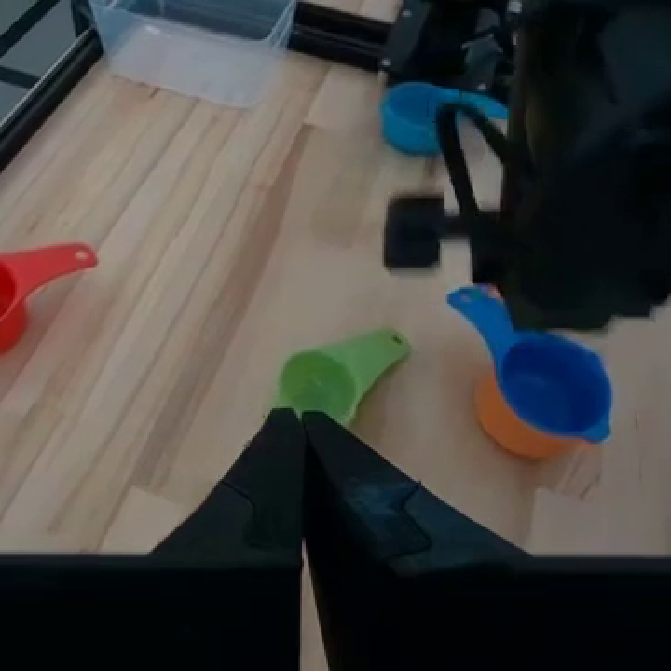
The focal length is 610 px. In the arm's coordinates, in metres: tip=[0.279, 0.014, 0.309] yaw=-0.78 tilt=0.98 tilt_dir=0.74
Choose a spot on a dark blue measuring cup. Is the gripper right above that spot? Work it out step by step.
Dark blue measuring cup: pixel (550, 373)
Where the gripper would land: below the image
Gap right in the image: about 0.233 m
Gap up in the image: about 0.201 m
Image right, in the arm's axes = (cos(yaw), sin(yaw)) = (cos(-0.78), sin(-0.78)) = (0.711, -0.703)
Image up, in the arm's axes = (-sin(yaw), cos(yaw)) = (0.703, 0.711)
Move = gap right * image right + gap up * image up = 0.233 * (0.711, -0.703) + 0.201 * (0.703, 0.711) = (0.307, -0.021) m
Goal = tip + move = (0.279, 0.014) + (0.307, -0.021) = (0.586, -0.007) m
Length of the move = sqrt(0.307^2 + (-0.021)^2) = 0.308 m
Lined up (within 0.02 m)? 0.308 >= 0.02, so no
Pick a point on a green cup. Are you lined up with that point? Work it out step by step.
Green cup: pixel (330, 373)
Where the gripper would land: below the image
Gap right in the image: about 0.065 m
Gap up in the image: about 0.200 m
Image right, in the arm's axes = (cos(yaw), sin(yaw)) = (cos(-0.78), sin(-0.78)) = (0.711, -0.703)
Image up, in the arm's axes = (-sin(yaw), cos(yaw)) = (0.703, 0.711)
Move = gap right * image right + gap up * image up = 0.065 * (0.711, -0.703) + 0.200 * (0.703, 0.711) = (0.187, 0.097) m
Goal = tip + move = (0.279, 0.014) + (0.187, 0.097) = (0.466, 0.111) m
Length of the move = sqrt(0.187^2 + 0.097^2) = 0.211 m
Lined up (within 0.02 m)? 0.211 >= 0.02, so no
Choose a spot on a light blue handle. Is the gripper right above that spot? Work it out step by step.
Light blue handle: pixel (470, 301)
Where the gripper would land: below the image
Gap right in the image: about 0.170 m
Gap up in the image: about 0.246 m
Image right, in the arm's axes = (cos(yaw), sin(yaw)) = (cos(-0.78), sin(-0.78)) = (0.711, -0.703)
Image up, in the arm's axes = (-sin(yaw), cos(yaw)) = (0.703, 0.711)
Move = gap right * image right + gap up * image up = 0.170 * (0.711, -0.703) + 0.246 * (0.703, 0.711) = (0.294, 0.055) m
Goal = tip + move = (0.279, 0.014) + (0.294, 0.055) = (0.573, 0.069) m
Length of the move = sqrt(0.294^2 + 0.055^2) = 0.299 m
Lined up (within 0.02 m)? 0.299 >= 0.02, so no
